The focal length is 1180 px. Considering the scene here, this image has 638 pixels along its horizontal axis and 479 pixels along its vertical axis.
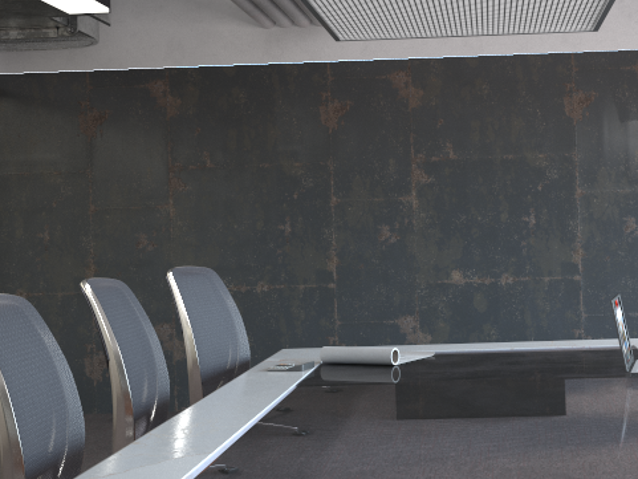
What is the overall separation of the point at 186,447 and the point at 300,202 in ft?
18.3

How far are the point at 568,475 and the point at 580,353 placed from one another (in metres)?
2.39

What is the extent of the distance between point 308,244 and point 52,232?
1.91 metres

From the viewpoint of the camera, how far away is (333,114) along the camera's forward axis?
868cm

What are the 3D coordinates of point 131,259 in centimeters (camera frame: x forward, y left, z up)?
(892, 137, -14)

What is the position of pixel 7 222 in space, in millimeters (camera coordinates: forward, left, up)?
(9048, 2295, 136)

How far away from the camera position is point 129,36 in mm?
8897

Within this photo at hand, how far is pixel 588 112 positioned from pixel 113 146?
139 inches

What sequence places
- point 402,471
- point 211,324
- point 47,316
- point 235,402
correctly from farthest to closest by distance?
point 47,316
point 211,324
point 235,402
point 402,471

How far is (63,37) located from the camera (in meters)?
8.28

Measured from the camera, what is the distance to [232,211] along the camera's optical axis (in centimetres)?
880

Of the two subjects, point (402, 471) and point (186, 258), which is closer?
point (402, 471)

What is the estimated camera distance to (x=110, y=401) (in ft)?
29.4

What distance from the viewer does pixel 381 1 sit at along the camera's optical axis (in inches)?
204

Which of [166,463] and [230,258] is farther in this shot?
[230,258]

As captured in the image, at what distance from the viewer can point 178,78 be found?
8.84m

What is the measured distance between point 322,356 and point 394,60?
4069 mm

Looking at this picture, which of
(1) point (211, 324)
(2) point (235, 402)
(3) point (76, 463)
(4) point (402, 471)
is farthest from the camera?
(1) point (211, 324)

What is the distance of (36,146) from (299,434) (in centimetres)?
613

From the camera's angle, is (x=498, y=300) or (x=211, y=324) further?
(x=498, y=300)

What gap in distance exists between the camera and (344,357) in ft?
16.3

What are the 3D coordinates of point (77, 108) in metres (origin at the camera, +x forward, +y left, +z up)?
(8.96, 1.78, 0.98)

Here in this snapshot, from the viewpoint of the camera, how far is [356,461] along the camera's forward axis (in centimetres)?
294
